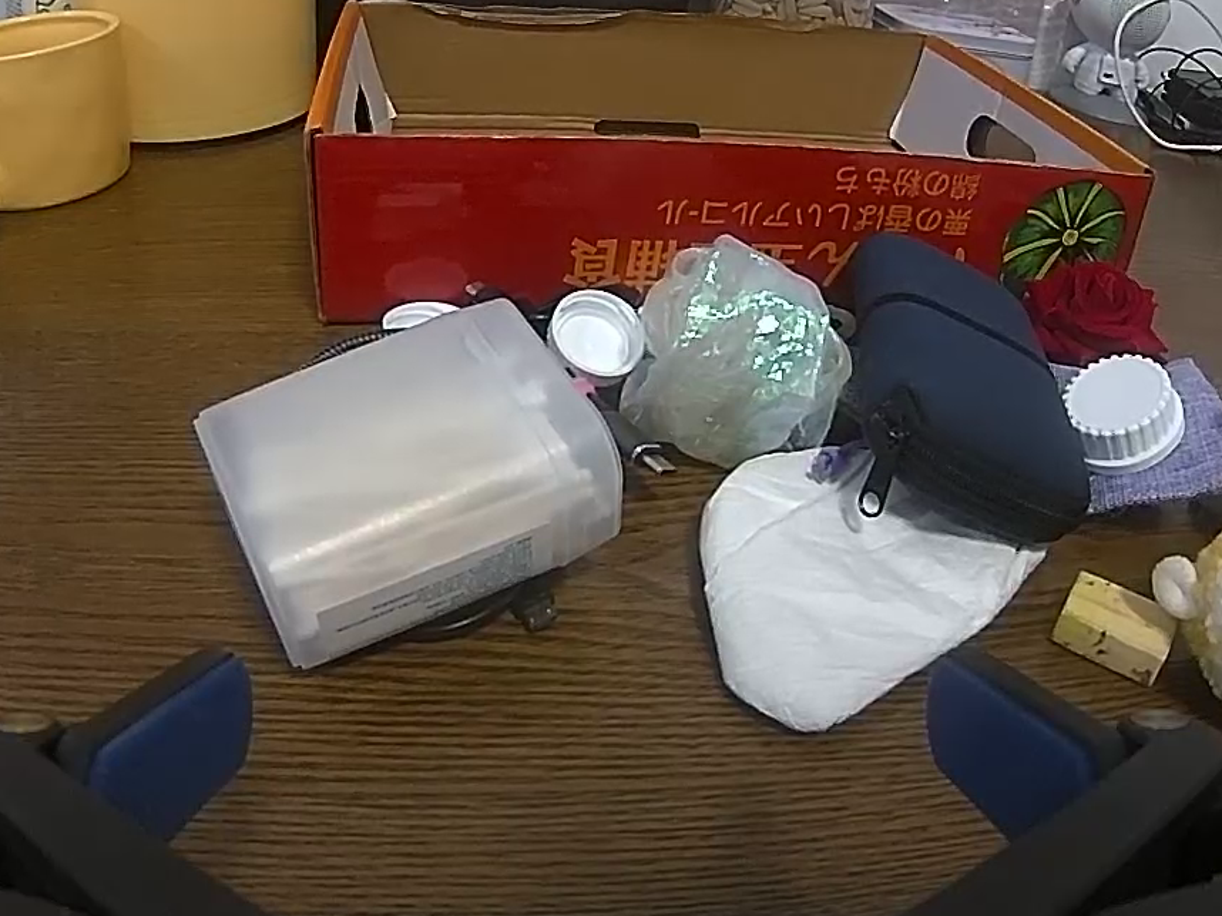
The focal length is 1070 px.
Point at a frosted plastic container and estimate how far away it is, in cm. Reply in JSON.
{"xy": [427, 469], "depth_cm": 22.4}
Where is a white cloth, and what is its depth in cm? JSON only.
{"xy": [831, 604], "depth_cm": 24.5}
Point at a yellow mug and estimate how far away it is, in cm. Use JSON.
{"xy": [24, 123], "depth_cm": 42.1}
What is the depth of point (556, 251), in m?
0.36
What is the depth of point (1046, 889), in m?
0.07
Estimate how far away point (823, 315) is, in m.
0.28
